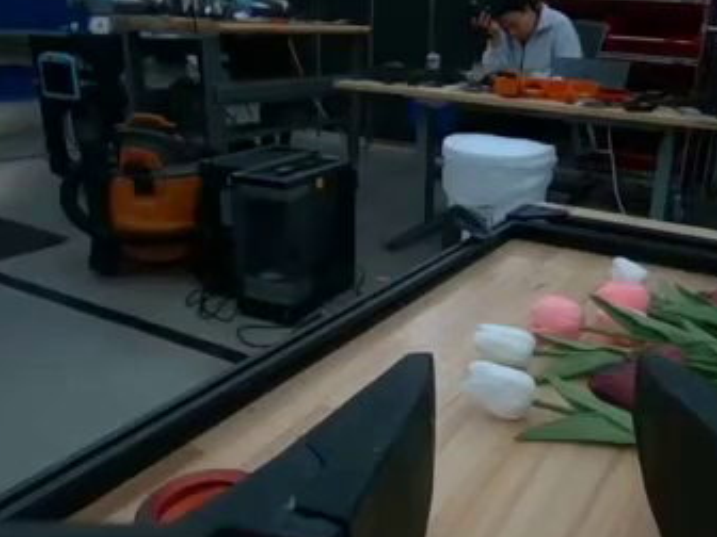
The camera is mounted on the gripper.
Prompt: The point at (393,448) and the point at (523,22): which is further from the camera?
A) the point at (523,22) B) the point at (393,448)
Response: A

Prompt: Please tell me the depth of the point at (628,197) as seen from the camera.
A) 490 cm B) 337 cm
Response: B

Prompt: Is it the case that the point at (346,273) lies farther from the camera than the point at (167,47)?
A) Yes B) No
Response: B

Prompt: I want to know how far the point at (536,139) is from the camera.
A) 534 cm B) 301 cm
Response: B

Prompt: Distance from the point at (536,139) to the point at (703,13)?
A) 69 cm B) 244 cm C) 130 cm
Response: C

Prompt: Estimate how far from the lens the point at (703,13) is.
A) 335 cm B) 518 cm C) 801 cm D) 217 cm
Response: A

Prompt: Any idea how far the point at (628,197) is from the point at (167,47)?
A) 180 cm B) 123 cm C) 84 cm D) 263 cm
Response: D

